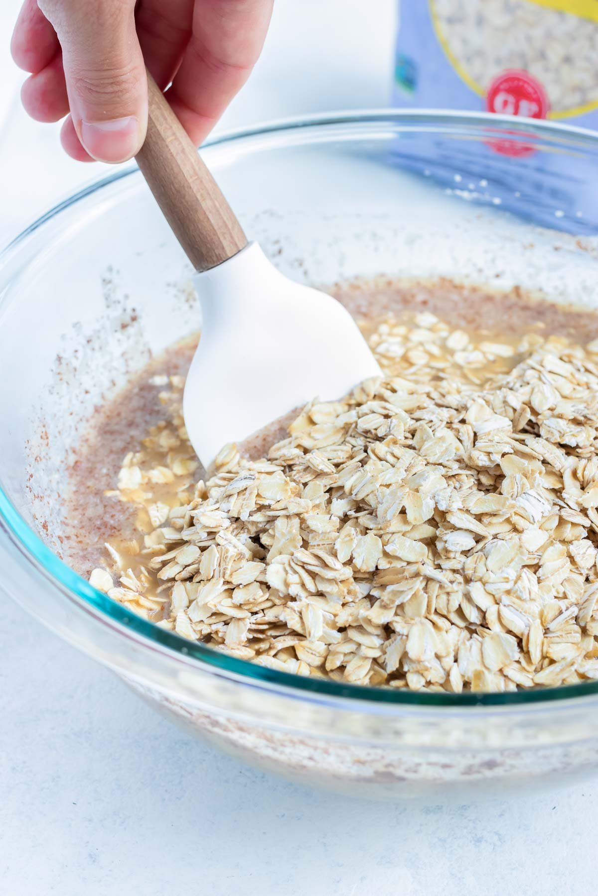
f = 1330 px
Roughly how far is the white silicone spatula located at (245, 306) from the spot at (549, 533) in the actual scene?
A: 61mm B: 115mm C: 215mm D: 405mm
B
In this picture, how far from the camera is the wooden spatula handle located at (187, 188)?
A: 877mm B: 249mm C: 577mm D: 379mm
D
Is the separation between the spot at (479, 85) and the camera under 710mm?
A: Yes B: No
A
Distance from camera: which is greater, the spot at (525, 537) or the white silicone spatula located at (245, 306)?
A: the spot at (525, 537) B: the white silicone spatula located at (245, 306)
B
